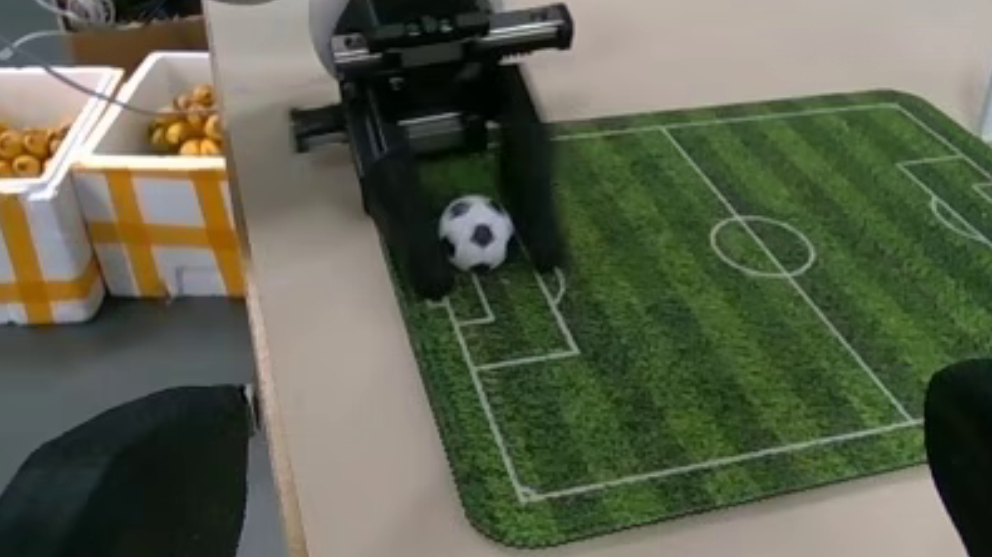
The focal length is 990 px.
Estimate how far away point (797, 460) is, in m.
0.24
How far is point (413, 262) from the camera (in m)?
0.29
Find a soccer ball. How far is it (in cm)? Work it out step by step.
Position in the image: (478, 232)
Endpoints: (477, 196), (477, 269)
Apparent span = 269 - 196 = 73 px
Real span ~ 2.2 cm
Depth = focal length * real span / apparent span = 990 * 2.2 / 73 = 29.8 cm
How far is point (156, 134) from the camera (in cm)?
153.7
